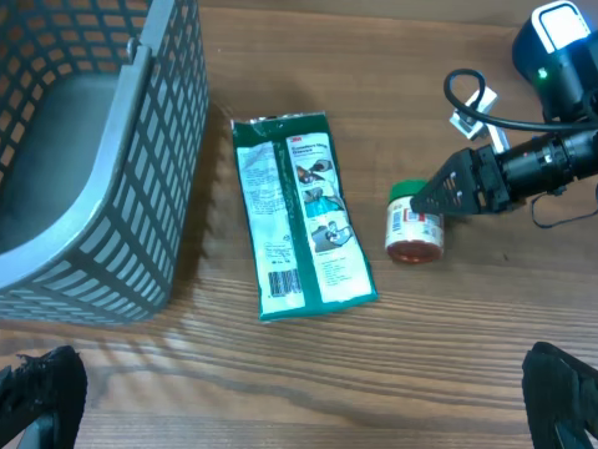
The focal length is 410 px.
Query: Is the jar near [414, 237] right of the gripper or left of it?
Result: right
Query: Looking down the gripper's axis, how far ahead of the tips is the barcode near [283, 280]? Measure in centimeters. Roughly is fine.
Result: about 33 cm
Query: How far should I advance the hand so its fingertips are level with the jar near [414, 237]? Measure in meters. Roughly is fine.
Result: about 0.32 m
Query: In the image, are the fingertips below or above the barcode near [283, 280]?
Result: below
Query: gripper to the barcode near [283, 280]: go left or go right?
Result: left
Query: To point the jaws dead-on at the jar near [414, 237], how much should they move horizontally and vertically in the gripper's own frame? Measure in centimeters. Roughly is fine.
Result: 11 cm right, 14 cm down
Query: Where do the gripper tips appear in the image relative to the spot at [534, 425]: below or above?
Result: above
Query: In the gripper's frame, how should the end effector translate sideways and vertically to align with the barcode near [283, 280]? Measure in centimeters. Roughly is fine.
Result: 4 cm left, 19 cm down
